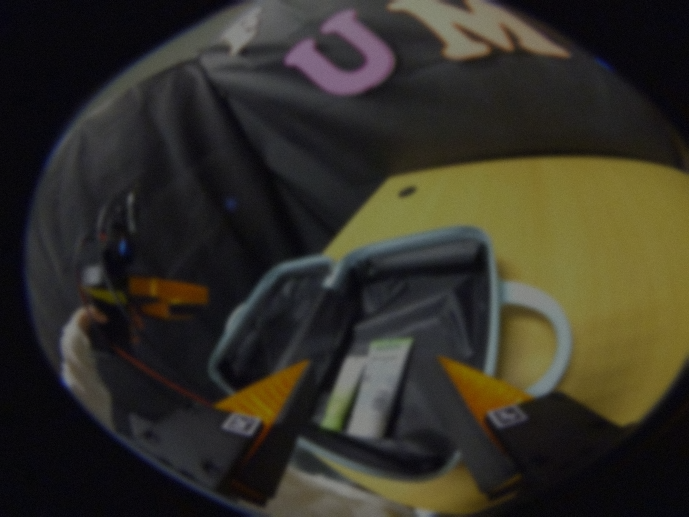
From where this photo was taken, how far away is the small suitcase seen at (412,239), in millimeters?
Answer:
307 mm
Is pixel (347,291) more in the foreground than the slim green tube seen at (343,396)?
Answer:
no
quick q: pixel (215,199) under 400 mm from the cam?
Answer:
no
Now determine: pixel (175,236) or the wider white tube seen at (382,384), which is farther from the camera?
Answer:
pixel (175,236)
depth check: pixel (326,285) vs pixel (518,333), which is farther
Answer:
pixel (326,285)
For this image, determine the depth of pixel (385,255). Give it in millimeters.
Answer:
346 mm
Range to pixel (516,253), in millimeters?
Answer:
281 mm
